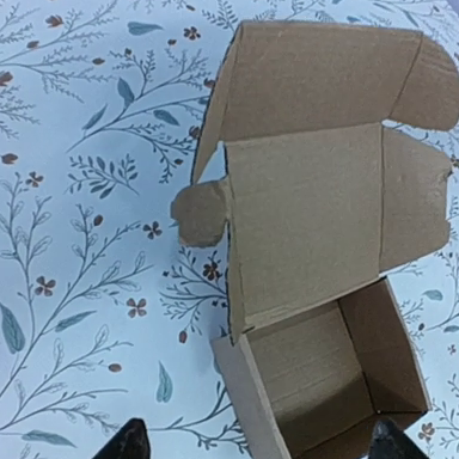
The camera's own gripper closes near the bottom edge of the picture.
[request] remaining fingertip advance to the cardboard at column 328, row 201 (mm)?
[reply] About 144 millimetres.
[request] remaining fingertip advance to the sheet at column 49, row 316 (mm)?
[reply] About 126 millimetres.
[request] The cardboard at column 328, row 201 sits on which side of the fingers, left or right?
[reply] Right, I think.
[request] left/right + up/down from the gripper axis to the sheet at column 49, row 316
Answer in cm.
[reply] You'd move 13.4 centimetres left and 5.9 centimetres down.
